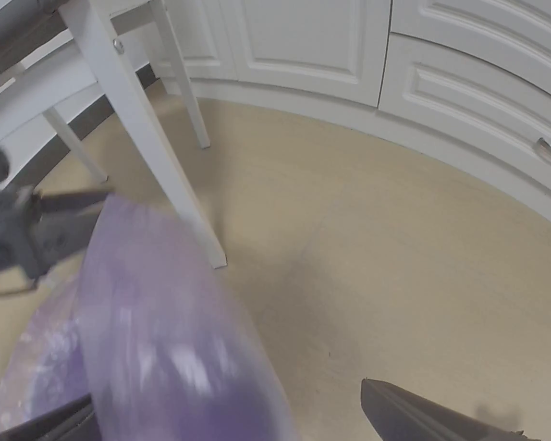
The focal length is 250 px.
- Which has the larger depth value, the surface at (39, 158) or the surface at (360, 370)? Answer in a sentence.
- The surface at (39, 158) is further away.
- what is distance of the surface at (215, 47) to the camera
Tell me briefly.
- 64.1 centimeters or so.
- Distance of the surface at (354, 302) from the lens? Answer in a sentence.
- That's 38.8 centimeters.
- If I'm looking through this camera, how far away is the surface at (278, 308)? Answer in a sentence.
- It's roughly 39.2 centimeters from the lens.
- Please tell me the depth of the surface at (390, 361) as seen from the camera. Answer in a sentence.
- It's 32.7 centimeters away.
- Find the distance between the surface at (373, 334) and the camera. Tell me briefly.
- 35.5 centimeters, roughly.
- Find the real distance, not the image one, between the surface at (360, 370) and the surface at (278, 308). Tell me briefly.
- ~16.1 centimeters
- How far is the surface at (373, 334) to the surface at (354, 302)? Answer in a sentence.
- My estimate is 5.9 centimeters.
